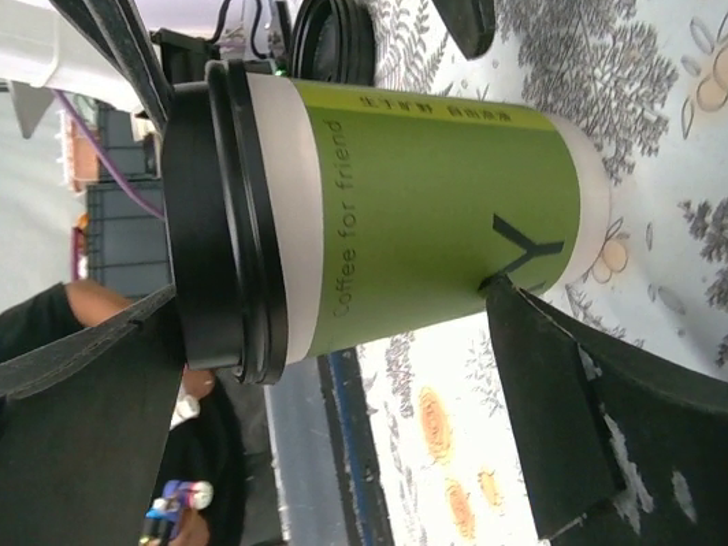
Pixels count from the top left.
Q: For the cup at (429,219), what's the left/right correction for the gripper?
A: 0.021 m right
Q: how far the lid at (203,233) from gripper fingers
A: 0.048 m
